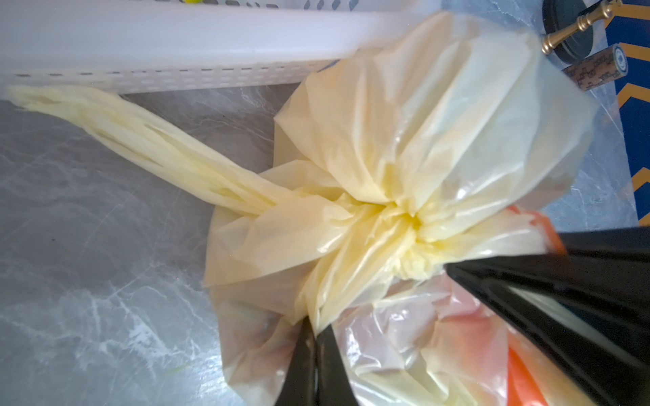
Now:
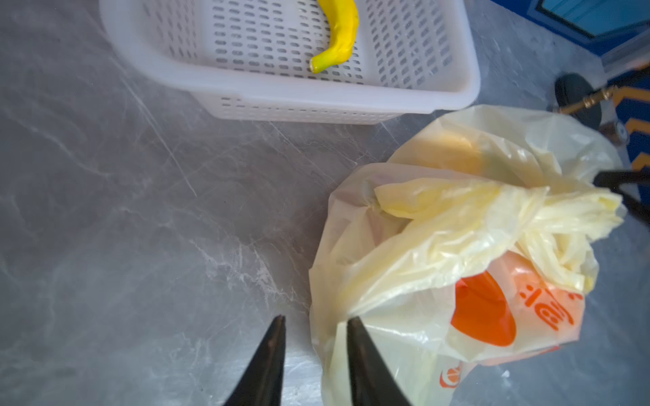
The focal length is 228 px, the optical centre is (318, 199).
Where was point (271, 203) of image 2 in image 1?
[141, 226]
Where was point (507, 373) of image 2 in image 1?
hidden
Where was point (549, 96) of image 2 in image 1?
[535, 21]
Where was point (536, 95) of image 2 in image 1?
[521, 21]
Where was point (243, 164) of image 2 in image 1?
[80, 172]
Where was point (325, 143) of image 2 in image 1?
[226, 119]
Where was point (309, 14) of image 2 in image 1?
out of view
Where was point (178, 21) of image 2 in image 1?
out of view
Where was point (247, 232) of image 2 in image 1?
[103, 278]
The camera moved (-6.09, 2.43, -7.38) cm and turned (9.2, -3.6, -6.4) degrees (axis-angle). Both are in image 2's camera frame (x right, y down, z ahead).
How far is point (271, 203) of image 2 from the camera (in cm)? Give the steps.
In image 1: (141, 226)
Lens distortion: small
With the camera's turn undone = (141, 226) rotated by (-9.2, 3.6, 6.4) degrees = (155, 243)
Parallax in x = 155 - 271 = -116 px
Pixels from centre = 155 - 318 = -163 px
Depth = (focal length * move right - pixels from centre * move ahead) / parallax = (228 * (-6.09) - (-163) * (-7.38)) / (-116) = (-1388.52 - 1202.94) / (-116) = -2591.46 / (-116) = 22.3 cm
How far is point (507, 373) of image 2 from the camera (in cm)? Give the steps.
In image 1: hidden, so can't triangulate
Depth: about 28.0 cm
